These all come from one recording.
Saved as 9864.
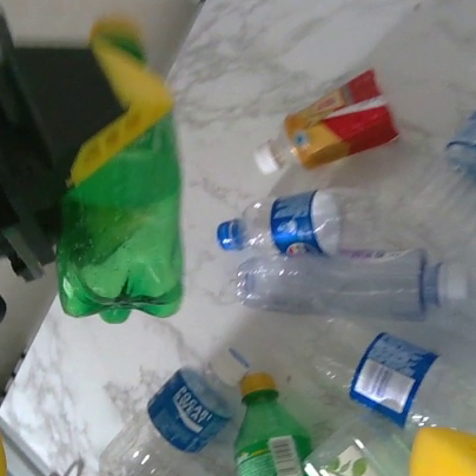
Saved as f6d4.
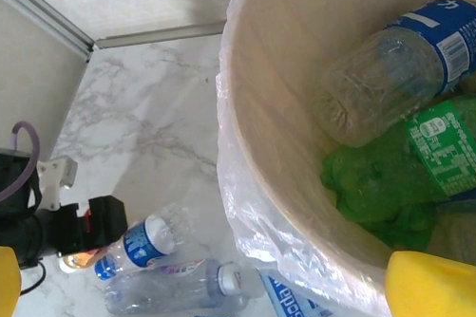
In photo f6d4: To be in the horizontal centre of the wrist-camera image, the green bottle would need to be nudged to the left.
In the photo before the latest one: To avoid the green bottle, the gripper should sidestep right.
